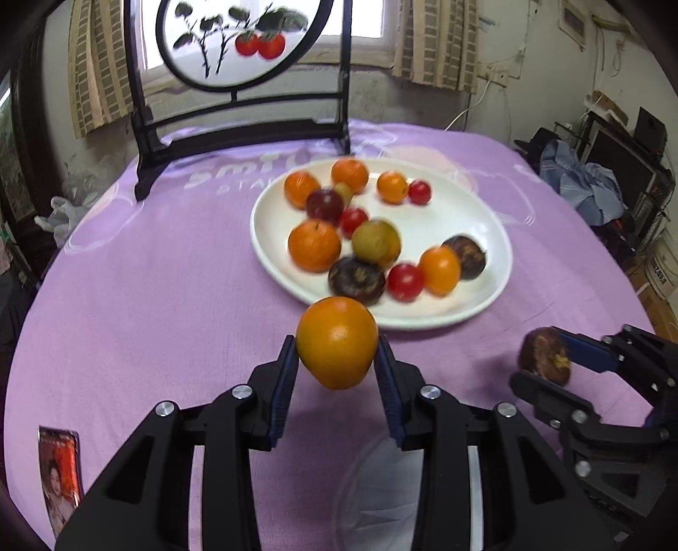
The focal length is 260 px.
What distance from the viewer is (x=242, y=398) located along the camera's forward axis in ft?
0.244

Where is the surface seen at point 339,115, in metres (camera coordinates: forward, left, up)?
(0.350, -0.007, 0.257)

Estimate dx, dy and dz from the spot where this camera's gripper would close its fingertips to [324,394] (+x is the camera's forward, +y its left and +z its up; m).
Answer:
(0.030, 0.007, -0.041)

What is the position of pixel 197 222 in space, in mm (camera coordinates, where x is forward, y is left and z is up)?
(270, 161, 67)

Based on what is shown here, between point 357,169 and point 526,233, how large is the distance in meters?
0.242

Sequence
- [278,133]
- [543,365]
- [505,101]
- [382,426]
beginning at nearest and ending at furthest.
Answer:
[543,365]
[382,426]
[278,133]
[505,101]

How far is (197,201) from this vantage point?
0.297 m

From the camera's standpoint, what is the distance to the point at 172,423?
0.058 meters

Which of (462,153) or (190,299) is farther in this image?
(462,153)

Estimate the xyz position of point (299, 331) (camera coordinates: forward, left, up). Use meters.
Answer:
(0.111, 0.015, -0.023)

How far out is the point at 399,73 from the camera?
0.681 metres

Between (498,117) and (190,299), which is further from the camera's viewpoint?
(498,117)

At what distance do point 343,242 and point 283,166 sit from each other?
0.618ft

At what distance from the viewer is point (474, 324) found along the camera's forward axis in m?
0.197

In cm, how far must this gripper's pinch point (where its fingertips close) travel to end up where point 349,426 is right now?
6.1

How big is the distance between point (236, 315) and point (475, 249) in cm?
21.2

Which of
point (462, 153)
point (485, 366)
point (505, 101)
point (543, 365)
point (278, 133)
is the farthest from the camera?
point (505, 101)

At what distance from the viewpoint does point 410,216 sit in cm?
28.3

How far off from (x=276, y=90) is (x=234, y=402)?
1.053 metres

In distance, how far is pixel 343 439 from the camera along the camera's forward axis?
0.141 metres

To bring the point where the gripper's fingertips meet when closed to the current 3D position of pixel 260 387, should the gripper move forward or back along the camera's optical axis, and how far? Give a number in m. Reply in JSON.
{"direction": "back", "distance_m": 0.046}

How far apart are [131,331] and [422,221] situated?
0.317m

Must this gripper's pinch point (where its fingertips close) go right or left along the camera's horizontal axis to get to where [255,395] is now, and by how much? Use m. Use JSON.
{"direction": "left", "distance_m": 0.026}

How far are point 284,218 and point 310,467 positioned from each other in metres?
0.227

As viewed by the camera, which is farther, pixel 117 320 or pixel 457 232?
pixel 457 232

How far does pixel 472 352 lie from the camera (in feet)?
0.593

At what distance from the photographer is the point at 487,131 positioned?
938 mm
